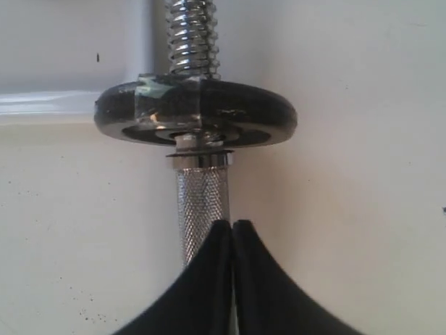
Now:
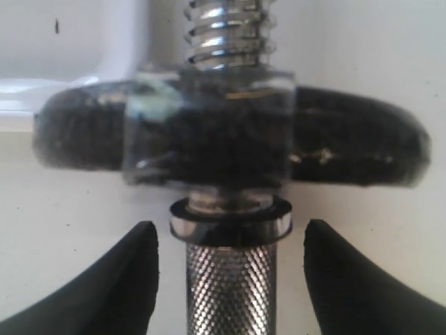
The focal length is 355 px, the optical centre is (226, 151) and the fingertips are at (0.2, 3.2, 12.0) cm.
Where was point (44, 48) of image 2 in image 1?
[90, 71]
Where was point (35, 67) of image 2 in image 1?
[85, 83]
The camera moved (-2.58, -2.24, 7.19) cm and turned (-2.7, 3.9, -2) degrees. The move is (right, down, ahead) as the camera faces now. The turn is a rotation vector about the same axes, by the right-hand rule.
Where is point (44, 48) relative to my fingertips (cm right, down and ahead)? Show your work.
In image 1: (90, 71)
Lens distortion: small
Corrected for the turn = (90, 71) rotated by (2.7, -3.9, 2) degrees = (63, 45)
Parallax in x = 63 − 44 = 19 px
Pixels from centre = 63 − 226 = -163 px
Depth = (focal length × move right − pixels from centre × move ahead) / parallax = (355 × (-2.58) − (-163) × 7.19) / 19 = (-915.9 − (-1171.97)) / 19 = 256.07 / 19 = 13.5 cm
Right of the camera = (x − centre x) × depth / focal length = (44 − 226) × 13.5 / 355 = -6.9 cm
Down from the camera = (y − centre y) × depth / focal length = (48 − 151) × 13.5 / 355 = -3.9 cm
Offset = (right, down, depth) − fingertips = (-6.9, -3.9, 13.5) − (0.2, 3.2, 12.0) = (-7.1, -7.1, 1.5) cm
Between the fingers? no
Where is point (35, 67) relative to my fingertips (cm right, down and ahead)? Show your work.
In image 1: (85, 83)
Lens distortion: small
Corrected for the turn = (85, 83) rotated by (2.7, -3.9, 2) degrees = (57, 58)
Parallax in x = 57 − 35 = 22 px
Pixels from centre = 57 − 226 = -169 px
Depth = (focal length × move right − pixels from centre × move ahead) / parallax = (355 × (-2.58) − (-169) × 7.19) / 22 = (-915.9 − (-1215.11)) / 22 = 299.21 / 22 = 13.6 cm
Right of the camera = (x − centre x) × depth / focal length = (35 − 226) × 13.6 / 355 = -7.3 cm
Down from the camera = (y − centre y) × depth / focal length = (67 − 151) × 13.6 / 355 = -3.2 cm
Offset = (right, down, depth) − fingertips = (-7.3, -3.2, 13.6) − (0.2, 3.2, 12.0) = (-7.5, -6.4, 1.6) cm
Between the fingers? no
